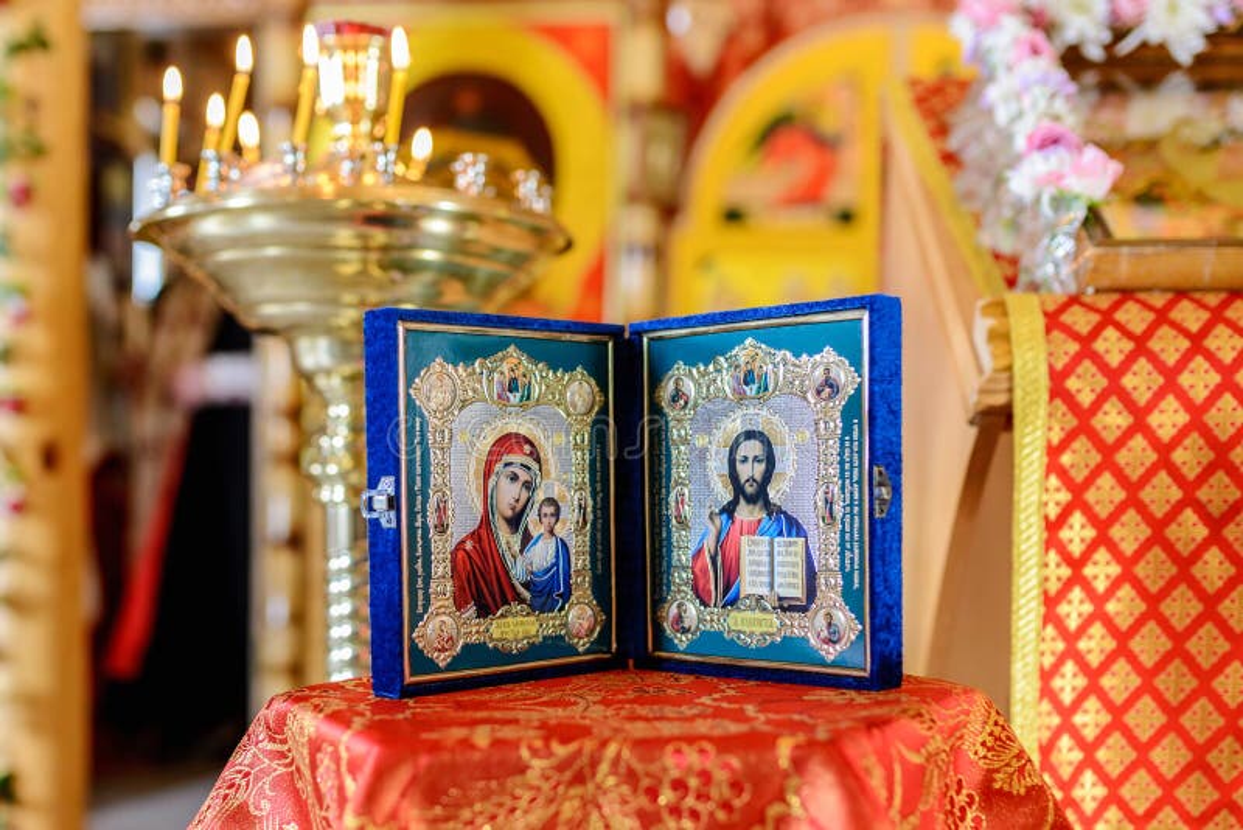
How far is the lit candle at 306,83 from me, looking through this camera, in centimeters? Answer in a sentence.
The camera sees the lit candle at 306,83 at a depth of 209.5 cm.
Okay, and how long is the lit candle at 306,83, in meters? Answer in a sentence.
Taking its longest dimension, the lit candle at 306,83 measures about 0.131 m.
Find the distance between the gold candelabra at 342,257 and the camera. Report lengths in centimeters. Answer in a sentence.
The camera sees the gold candelabra at 342,257 at a depth of 186.5 cm.
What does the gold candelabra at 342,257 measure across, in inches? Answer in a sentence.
Side to side, the width of the gold candelabra at 342,257 is about 16.9 in.
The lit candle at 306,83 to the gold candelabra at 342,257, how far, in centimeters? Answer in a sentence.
distance from the lit candle at 306,83 to the gold candelabra at 342,257 is roughly 31.9 cm
